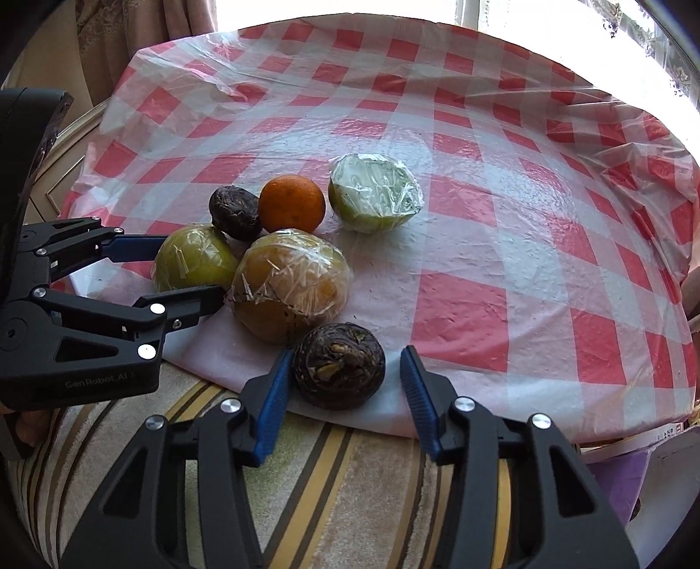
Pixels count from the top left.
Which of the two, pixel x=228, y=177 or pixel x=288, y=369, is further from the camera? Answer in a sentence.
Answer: Given pixel x=228, y=177 and pixel x=288, y=369, the farther one from the lens is pixel x=228, y=177.
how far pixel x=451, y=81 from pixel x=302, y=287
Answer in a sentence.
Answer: The distance of pixel x=451, y=81 from pixel x=302, y=287 is about 504 mm.
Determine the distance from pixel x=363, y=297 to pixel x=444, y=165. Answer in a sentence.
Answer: A string stretched from pixel x=363, y=297 to pixel x=444, y=165 would measure 171 mm.
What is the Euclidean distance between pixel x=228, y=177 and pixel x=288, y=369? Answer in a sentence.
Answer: Measured in 3D, the distance from pixel x=228, y=177 to pixel x=288, y=369 is 203 mm.
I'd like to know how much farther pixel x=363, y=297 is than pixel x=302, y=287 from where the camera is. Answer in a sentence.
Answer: Measured from the camera, pixel x=363, y=297 sits behind pixel x=302, y=287 by 29 mm.
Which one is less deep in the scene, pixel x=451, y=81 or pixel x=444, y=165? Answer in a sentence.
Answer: Between pixel x=451, y=81 and pixel x=444, y=165, the one more in the foreground is pixel x=444, y=165.
